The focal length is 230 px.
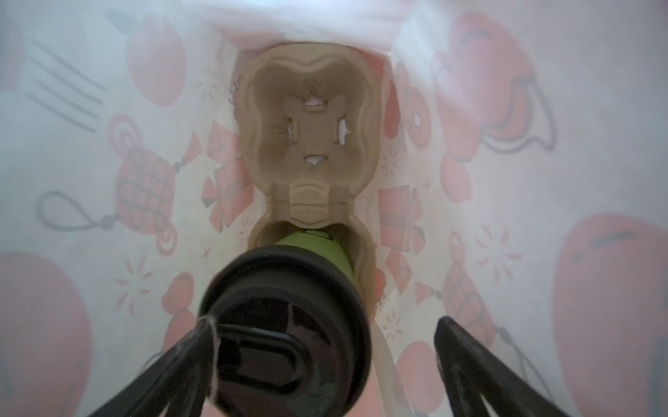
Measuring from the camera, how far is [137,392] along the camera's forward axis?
0.061 metres

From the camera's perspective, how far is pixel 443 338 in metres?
0.090

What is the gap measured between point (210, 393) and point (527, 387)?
12.0cm

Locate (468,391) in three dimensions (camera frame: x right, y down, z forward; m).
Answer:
(0.048, 0.061, 0.079)

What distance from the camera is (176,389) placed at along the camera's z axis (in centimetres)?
7.3

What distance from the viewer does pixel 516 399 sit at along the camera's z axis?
2.25 inches

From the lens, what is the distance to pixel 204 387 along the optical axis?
0.290 ft

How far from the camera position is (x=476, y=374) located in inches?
2.82

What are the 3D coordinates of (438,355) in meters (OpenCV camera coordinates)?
(0.046, 0.060, 0.094)

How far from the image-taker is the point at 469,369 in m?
0.075

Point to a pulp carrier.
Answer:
[310, 202]

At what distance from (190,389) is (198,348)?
0.012 meters

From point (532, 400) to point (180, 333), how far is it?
0.584ft

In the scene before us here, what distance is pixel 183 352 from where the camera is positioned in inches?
2.99

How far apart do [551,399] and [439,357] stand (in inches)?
1.47
